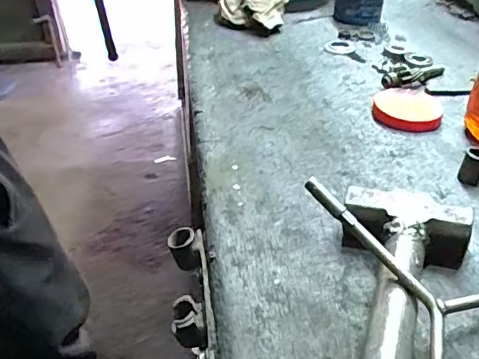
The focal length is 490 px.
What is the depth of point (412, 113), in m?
0.623
